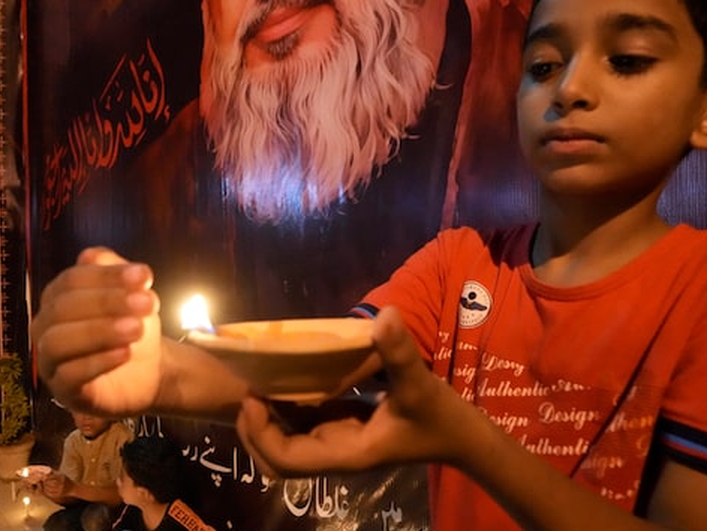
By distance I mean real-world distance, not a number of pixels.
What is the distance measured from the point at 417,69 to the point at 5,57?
5.04 metres

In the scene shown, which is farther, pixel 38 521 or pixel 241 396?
pixel 38 521

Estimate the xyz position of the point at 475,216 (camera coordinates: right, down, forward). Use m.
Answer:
(0.41, -0.17, 2.19)

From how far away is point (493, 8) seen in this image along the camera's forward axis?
2.13 metres

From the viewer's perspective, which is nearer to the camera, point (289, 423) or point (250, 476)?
point (289, 423)

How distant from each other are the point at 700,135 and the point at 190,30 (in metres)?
3.13

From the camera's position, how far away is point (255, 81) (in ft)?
10.2

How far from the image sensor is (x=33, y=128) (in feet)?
18.5

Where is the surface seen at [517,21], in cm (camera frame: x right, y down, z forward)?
(53, -80, 205)

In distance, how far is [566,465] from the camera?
3.58ft

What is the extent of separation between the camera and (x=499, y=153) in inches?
83.1

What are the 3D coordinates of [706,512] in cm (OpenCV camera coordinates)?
(45, 32, 88)

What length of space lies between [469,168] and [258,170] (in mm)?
1292

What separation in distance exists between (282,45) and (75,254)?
300cm

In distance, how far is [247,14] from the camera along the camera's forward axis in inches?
123

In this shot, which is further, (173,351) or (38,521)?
(38,521)

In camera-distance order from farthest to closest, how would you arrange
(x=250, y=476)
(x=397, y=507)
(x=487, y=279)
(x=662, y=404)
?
1. (x=250, y=476)
2. (x=397, y=507)
3. (x=487, y=279)
4. (x=662, y=404)

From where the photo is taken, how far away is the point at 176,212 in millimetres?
3715

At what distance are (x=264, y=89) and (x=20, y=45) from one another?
401cm

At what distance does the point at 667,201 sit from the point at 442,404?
3.95 feet

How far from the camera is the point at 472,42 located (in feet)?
7.23

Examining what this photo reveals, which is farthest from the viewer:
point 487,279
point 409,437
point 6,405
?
point 6,405

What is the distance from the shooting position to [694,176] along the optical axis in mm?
1666
